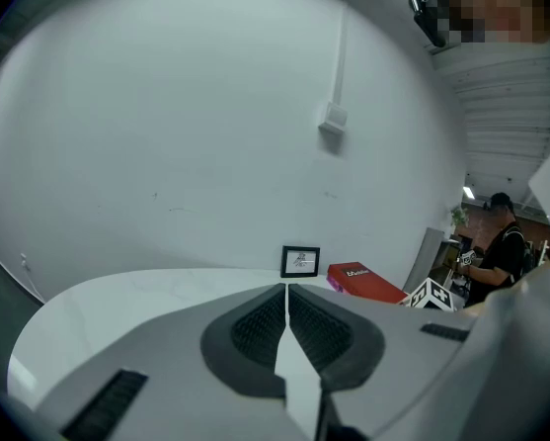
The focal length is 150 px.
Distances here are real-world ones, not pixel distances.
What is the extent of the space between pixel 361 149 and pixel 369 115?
6.68 inches

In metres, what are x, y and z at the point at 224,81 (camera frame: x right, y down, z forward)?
(-0.162, -0.426, 0.343)

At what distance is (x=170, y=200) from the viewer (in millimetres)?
407

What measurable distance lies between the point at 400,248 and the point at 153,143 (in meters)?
1.261

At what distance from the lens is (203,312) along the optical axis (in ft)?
0.228

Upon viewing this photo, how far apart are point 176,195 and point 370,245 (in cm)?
83.4

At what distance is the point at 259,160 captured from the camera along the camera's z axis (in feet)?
1.440

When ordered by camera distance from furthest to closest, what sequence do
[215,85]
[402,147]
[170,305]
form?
[402,147]
[215,85]
[170,305]

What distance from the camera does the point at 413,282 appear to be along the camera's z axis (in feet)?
2.685

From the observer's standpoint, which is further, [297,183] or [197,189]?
[297,183]

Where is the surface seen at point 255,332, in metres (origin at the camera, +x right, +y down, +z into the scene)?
(-0.012, 0.064, 0.074)

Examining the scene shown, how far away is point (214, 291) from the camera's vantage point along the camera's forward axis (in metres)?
0.385

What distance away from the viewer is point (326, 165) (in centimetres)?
49.1

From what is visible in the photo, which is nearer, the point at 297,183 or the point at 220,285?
the point at 220,285

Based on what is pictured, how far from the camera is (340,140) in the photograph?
18.78 inches

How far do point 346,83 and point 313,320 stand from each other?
28.83 inches

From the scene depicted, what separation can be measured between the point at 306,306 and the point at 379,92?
864 mm

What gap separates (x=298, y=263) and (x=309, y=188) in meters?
0.277

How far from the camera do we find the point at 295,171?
0.473 meters

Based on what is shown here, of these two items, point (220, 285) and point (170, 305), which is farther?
point (220, 285)

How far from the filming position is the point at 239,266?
1.689 ft

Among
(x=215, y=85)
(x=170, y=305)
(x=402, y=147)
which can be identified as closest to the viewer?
(x=170, y=305)

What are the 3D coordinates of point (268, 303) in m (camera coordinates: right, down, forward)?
(-0.005, 0.051, 0.086)
